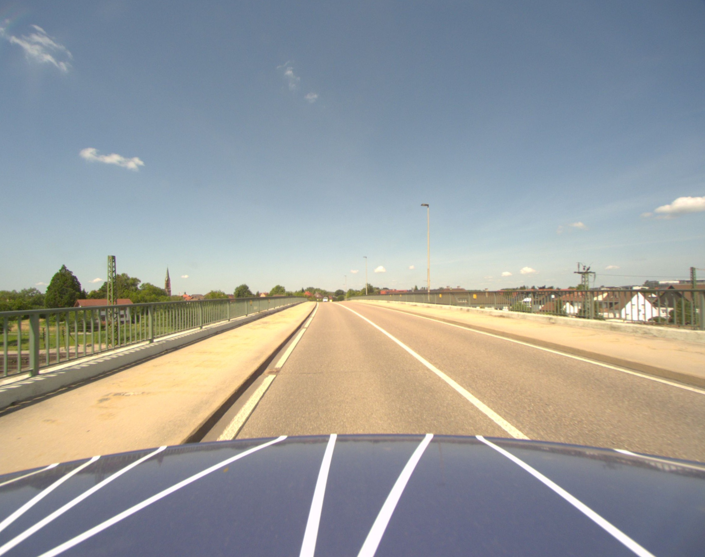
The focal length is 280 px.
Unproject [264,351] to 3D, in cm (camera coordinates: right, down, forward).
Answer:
(-226, 188, 704)

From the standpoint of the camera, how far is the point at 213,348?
7463 millimetres

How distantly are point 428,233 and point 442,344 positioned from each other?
1694 centimetres

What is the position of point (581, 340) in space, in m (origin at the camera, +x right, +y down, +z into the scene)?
(5.92, 1.64, 7.75)

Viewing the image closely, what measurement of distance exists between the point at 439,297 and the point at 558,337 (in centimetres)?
1275

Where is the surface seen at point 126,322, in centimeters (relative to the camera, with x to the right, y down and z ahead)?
(-450, 88, 532)

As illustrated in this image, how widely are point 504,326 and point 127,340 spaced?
11.5 meters

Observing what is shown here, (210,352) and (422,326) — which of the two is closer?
(210,352)

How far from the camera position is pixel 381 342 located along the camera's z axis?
8.87 m

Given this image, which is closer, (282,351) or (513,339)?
(282,351)

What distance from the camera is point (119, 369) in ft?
15.9

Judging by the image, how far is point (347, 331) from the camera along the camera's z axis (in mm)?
11277

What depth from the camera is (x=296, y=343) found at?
29.5 ft

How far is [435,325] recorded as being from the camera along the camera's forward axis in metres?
12.6

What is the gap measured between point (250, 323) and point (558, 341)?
11.5 metres

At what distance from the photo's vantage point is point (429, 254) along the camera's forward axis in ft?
78.3

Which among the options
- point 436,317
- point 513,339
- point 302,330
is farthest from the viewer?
point 436,317

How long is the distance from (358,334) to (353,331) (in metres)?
0.77

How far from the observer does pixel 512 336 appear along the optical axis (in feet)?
28.0

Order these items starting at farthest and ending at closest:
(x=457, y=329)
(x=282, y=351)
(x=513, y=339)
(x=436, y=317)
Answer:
1. (x=436, y=317)
2. (x=457, y=329)
3. (x=513, y=339)
4. (x=282, y=351)

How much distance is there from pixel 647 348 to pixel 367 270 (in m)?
48.3

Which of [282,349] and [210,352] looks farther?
[282,349]

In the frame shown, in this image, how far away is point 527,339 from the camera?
8.06 metres
